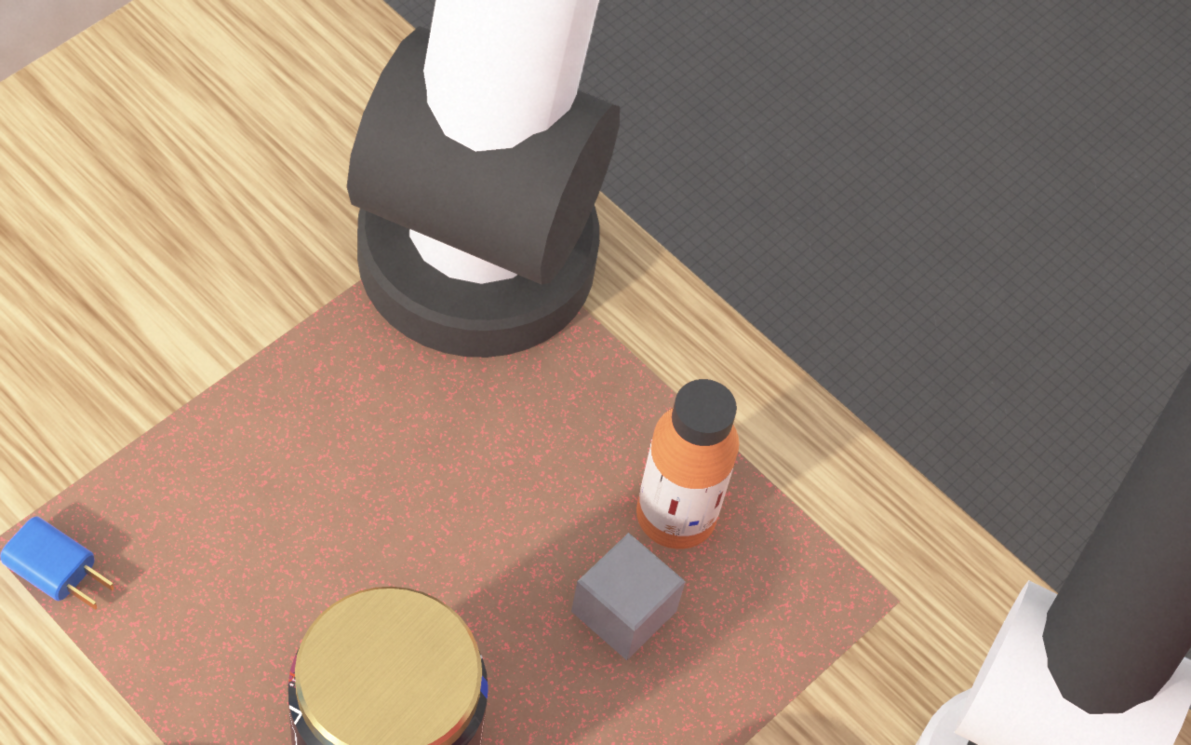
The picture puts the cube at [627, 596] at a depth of one hundred five centimetres.
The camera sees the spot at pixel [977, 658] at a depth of one hundred nine centimetres.
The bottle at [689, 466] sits one hundred four centimetres from the camera.
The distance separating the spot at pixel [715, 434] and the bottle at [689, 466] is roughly three centimetres.
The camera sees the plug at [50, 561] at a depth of one hundred five centimetres.
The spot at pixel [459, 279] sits one hundred fourteen centimetres from the camera.
